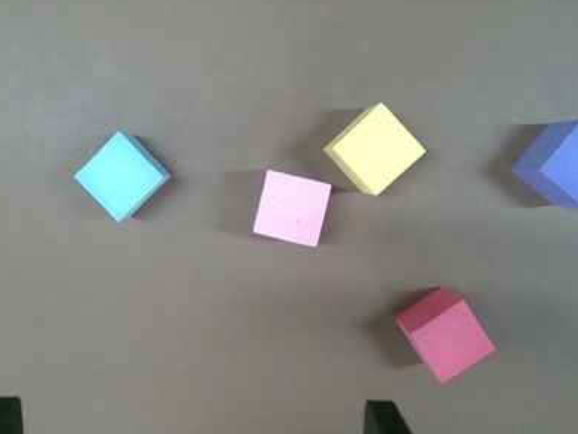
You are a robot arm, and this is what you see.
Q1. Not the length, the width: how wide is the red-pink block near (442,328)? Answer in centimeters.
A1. 6.2

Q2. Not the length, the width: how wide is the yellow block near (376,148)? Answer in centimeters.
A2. 6.6

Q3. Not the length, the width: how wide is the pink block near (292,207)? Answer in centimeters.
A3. 5.9

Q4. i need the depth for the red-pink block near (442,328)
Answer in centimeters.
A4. 54.4

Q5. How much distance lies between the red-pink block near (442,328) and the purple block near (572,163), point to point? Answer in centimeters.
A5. 19.2

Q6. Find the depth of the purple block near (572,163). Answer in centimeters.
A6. 52.6

